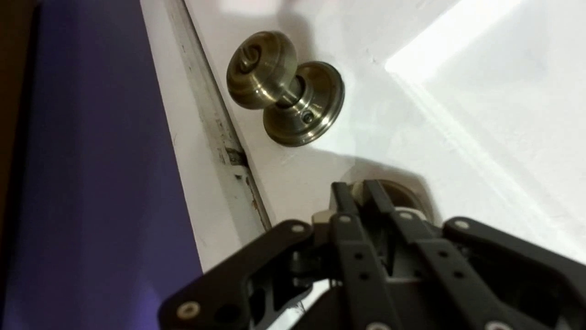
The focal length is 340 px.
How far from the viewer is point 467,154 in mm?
179

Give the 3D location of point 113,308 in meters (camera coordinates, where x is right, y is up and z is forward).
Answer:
(-0.160, -0.125, 0.298)

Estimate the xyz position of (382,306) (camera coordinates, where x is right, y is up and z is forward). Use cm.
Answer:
(2.0, -3.1, 7.5)

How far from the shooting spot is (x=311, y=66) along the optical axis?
24.8cm

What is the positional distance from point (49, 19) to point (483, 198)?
2.937ft

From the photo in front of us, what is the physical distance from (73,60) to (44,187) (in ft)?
0.768

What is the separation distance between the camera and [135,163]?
1.158ft

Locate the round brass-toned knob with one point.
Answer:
[261, 69]

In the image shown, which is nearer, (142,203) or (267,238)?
(267,238)

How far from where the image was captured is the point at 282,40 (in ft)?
0.664

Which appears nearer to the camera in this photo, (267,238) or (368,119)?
(267,238)

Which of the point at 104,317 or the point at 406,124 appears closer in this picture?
the point at 406,124

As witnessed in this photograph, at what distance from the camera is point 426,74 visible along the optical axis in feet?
0.718

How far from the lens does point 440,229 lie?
0.415 ft

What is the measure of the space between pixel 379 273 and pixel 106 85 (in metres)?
0.480

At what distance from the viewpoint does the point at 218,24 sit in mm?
355

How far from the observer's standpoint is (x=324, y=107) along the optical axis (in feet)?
0.750

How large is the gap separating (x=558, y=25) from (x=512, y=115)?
0.058 metres

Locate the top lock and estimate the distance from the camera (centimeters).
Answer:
(400, 194), 17.9 centimeters
